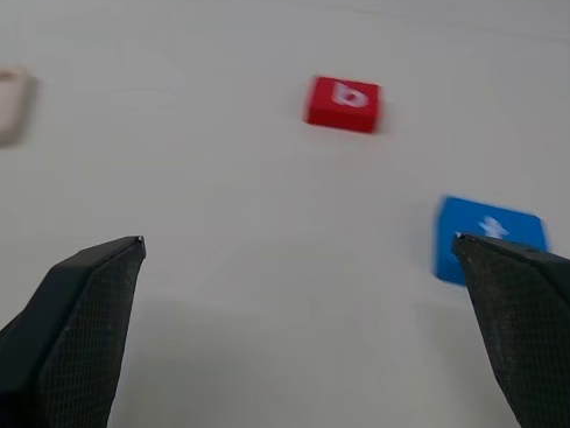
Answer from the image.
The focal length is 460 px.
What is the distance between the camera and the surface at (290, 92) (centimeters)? The z-distance from the camera to the surface at (290, 92) is 20.8cm.
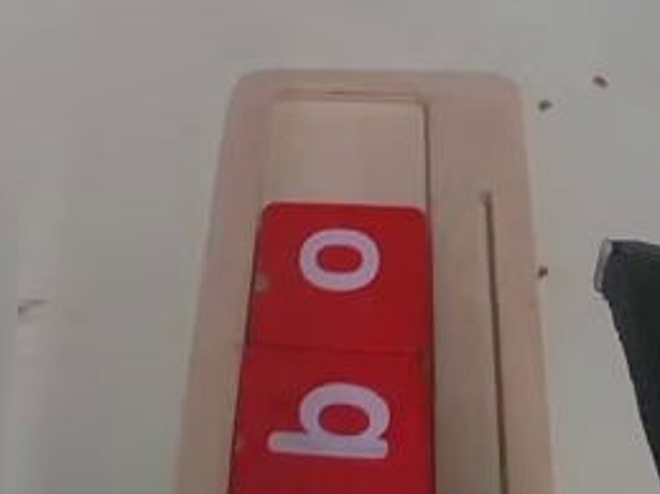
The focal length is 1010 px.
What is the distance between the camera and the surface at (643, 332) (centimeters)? The z-distance from the camera to the surface at (643, 332) is 10.4cm.
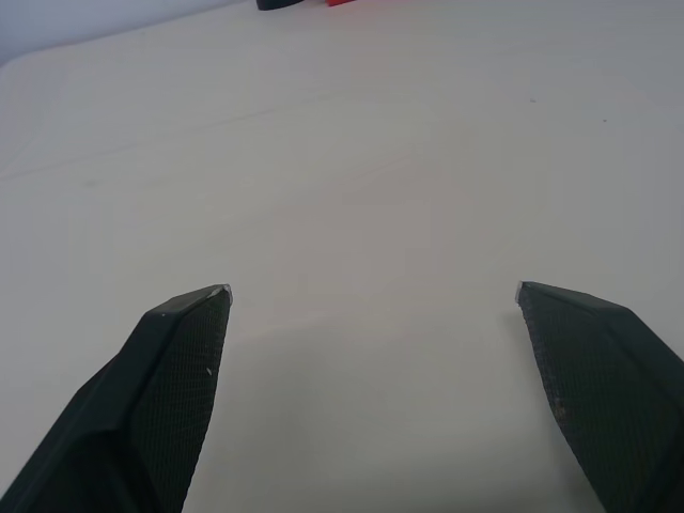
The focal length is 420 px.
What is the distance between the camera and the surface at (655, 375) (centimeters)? The z-distance from the camera to the surface at (655, 375) is 6.0cm.
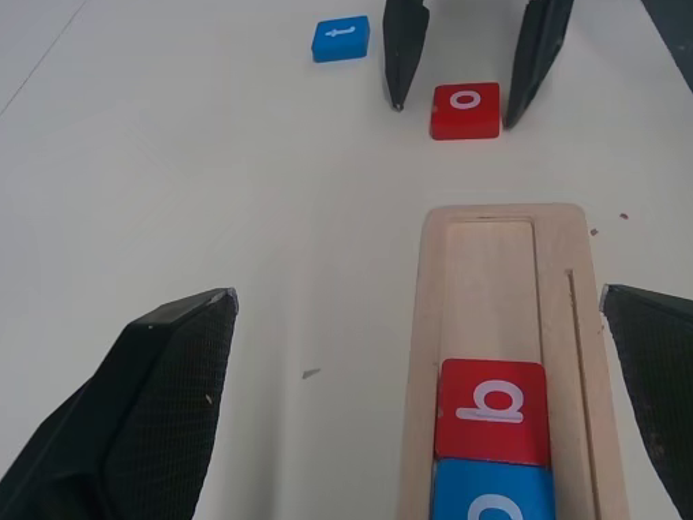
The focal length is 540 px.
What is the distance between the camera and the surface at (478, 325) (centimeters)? The z-distance from the camera to the surface at (478, 325) is 16.8cm.
